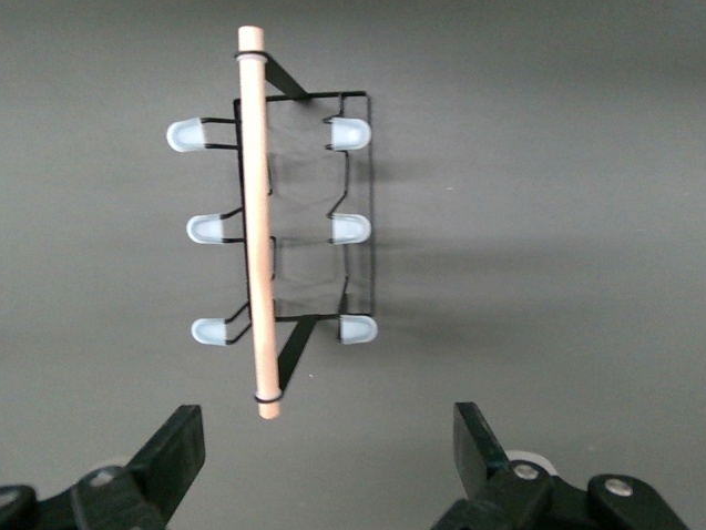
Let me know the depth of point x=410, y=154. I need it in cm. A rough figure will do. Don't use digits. forty-three centimetres
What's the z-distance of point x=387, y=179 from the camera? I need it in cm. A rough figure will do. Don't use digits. forty-three centimetres
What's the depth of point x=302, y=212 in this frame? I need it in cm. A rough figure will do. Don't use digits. forty-four centimetres
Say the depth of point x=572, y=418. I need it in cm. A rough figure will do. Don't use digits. forty-seven centimetres
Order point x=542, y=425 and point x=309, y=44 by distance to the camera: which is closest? point x=309, y=44
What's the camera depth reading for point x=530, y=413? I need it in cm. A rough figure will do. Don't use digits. forty-seven centimetres
